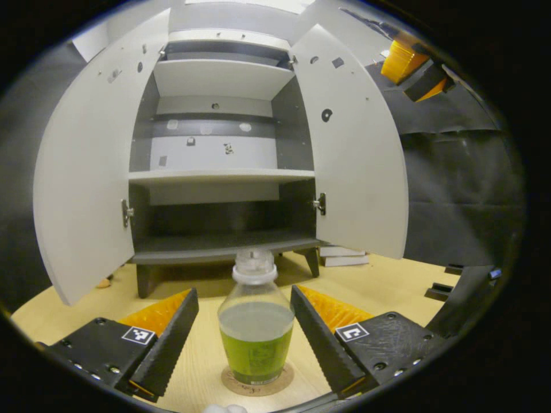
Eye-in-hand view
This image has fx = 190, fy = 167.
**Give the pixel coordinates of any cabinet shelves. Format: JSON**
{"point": [220, 175]}

